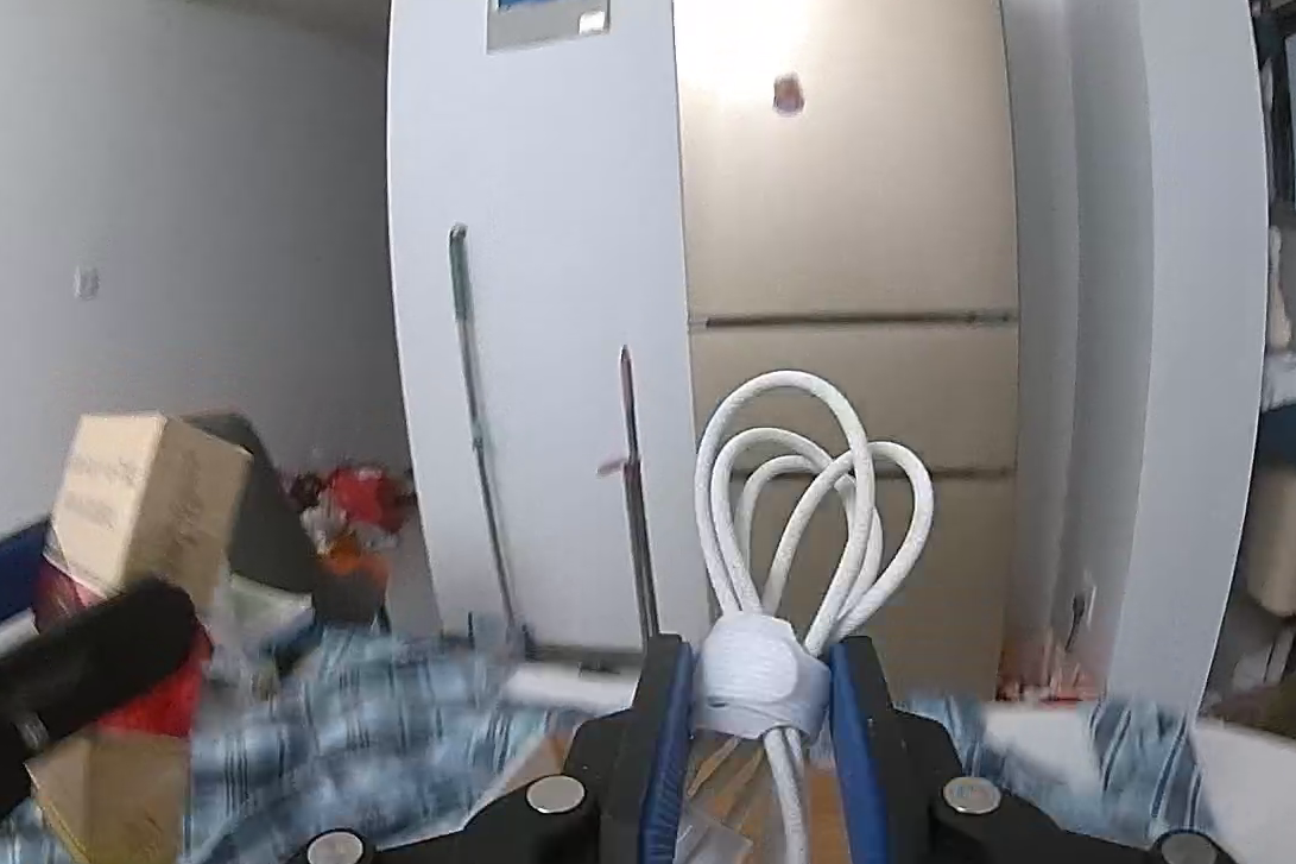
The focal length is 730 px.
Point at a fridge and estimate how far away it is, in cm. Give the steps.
Location: (848, 187)
Opposite edges: (687, 283), (1015, 267)
Apparent span = √((1015 − 687)² + (283 − 267)²) = 328 px
Real span ≈ 51.1 cm
Distance from the camera = focal length × real span ÷ apparent span = 730 × 51.1 ÷ 328 = 113.7 cm
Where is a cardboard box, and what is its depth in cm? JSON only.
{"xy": [149, 492], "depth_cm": 9.5}
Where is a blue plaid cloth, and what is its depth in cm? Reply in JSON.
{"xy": [386, 739], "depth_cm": 44.9}
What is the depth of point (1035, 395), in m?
1.582
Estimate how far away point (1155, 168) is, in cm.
101.4
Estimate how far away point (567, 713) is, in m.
0.515
